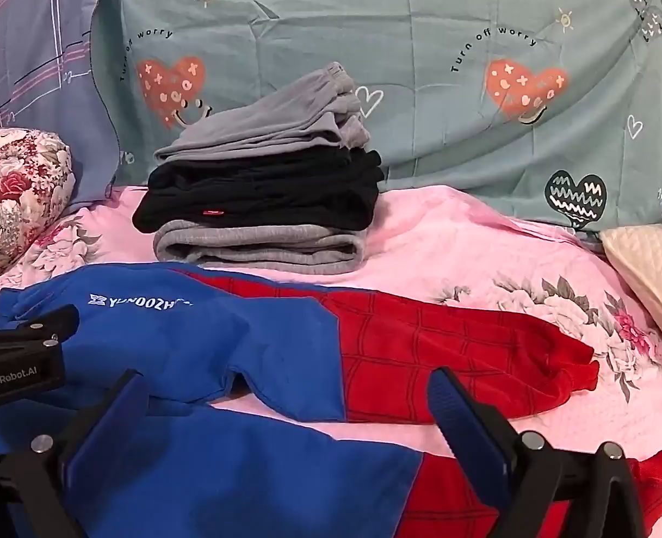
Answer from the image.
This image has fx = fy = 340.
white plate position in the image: no white plate visible
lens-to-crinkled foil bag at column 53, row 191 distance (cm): not in view
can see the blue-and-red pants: yes
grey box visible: no
